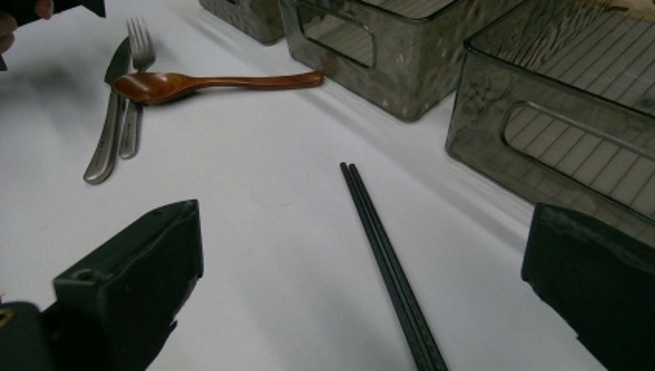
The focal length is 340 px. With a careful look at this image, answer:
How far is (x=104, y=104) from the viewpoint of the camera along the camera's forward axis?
311 millimetres

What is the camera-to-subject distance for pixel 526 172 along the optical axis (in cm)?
18.1

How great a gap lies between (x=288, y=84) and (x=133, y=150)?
13.4 cm

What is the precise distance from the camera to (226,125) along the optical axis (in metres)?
0.27

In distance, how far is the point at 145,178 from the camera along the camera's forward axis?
244 millimetres

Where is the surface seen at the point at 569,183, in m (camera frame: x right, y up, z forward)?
(0.121, 0.001, 0.166)

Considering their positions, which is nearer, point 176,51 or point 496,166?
point 496,166

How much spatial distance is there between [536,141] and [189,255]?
0.23 meters

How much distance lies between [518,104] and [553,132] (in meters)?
0.09

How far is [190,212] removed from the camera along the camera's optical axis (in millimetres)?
79

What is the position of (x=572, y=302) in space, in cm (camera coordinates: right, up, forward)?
(5.4, -2.6, 7.4)

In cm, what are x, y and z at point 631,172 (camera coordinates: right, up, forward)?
(18.0, 0.8, 19.7)

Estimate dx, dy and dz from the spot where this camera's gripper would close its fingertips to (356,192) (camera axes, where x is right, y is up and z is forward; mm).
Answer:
(9, 2, 96)

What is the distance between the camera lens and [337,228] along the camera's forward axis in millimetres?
197

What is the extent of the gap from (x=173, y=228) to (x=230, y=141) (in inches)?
7.62

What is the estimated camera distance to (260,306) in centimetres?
17.4

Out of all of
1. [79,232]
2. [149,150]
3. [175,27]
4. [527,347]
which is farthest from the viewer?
[175,27]

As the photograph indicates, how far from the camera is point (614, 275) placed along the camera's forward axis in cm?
6.5

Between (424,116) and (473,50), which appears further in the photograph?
(424,116)

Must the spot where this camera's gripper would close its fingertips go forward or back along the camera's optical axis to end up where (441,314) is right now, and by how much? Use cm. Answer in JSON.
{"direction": "forward", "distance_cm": 4.7}

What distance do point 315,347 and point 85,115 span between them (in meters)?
0.30

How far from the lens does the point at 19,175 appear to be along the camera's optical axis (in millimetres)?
264

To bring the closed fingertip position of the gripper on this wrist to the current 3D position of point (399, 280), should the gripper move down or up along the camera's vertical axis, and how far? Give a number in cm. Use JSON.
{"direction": "down", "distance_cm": 4.2}

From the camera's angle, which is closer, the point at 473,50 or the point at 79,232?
the point at 473,50

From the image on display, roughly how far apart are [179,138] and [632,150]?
0.28 m

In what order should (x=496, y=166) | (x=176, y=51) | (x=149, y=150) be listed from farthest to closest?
(x=176, y=51), (x=149, y=150), (x=496, y=166)

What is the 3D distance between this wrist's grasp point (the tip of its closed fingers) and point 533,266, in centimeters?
5.3
